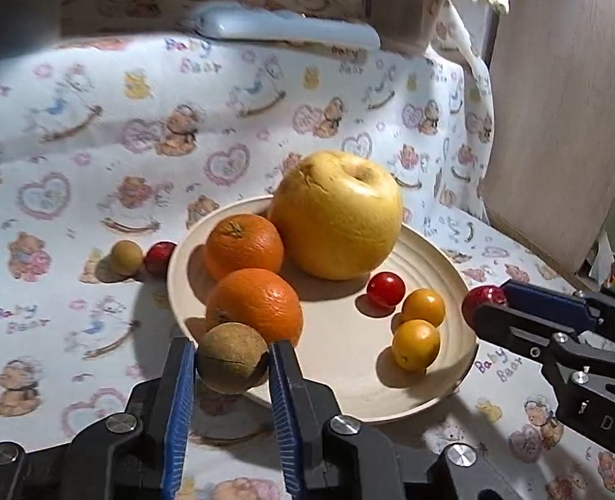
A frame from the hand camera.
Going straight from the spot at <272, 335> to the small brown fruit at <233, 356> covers six centimetres.
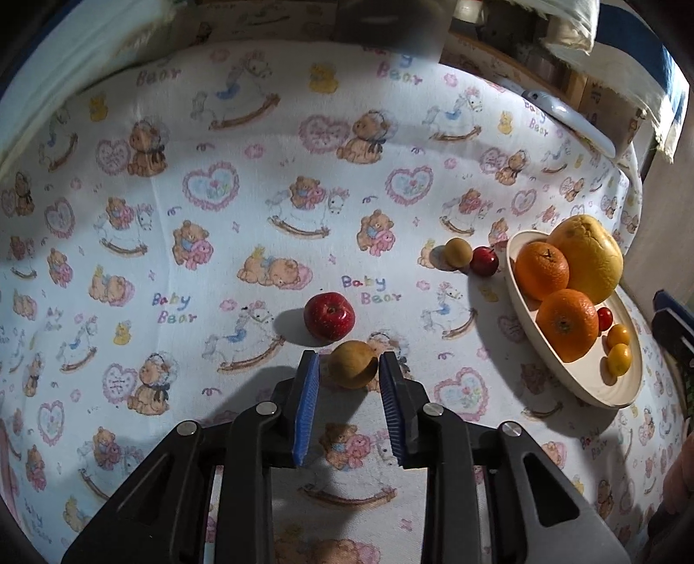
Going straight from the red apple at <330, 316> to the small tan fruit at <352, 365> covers three centimetres.
